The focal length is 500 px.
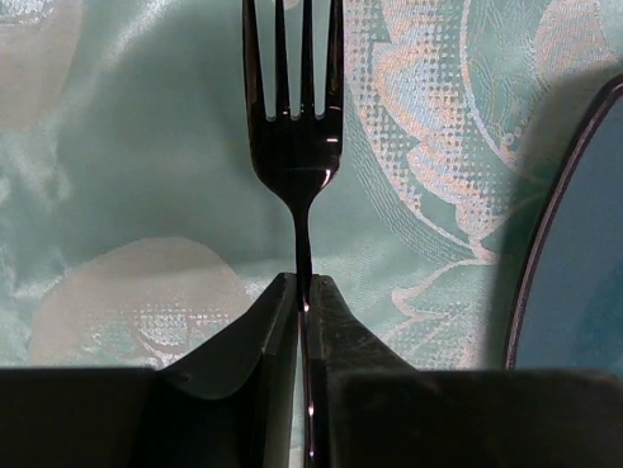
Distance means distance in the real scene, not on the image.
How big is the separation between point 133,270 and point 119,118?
0.157 feet

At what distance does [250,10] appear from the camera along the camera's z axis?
122 mm

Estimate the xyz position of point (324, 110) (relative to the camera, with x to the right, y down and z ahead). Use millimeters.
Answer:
(3, -33, 131)

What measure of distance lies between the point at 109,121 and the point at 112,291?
0.055 m

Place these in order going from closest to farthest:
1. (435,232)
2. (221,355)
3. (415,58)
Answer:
(221,355)
(415,58)
(435,232)

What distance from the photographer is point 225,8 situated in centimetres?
12.8

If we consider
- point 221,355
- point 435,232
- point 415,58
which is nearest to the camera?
point 221,355

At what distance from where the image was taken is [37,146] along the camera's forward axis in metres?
0.148

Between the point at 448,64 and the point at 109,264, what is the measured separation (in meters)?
0.119

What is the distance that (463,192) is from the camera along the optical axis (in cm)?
14.9

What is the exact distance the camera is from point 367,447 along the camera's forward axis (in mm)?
33

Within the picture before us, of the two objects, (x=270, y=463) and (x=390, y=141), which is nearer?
(x=270, y=463)

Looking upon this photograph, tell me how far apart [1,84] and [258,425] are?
12.9cm

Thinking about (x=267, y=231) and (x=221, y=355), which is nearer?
(x=221, y=355)

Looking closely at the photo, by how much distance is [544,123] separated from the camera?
14.1cm

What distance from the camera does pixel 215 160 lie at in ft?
0.475

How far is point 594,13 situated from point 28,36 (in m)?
0.154

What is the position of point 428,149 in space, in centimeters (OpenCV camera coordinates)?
(3.4, -2.5, 14.5)

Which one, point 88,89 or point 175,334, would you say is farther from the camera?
point 175,334

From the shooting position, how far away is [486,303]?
0.531 ft

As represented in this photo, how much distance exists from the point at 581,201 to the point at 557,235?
1.1cm

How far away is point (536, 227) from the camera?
13.8 centimetres

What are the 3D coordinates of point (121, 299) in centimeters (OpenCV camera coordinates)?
(-6.2, 2.2, 16.3)
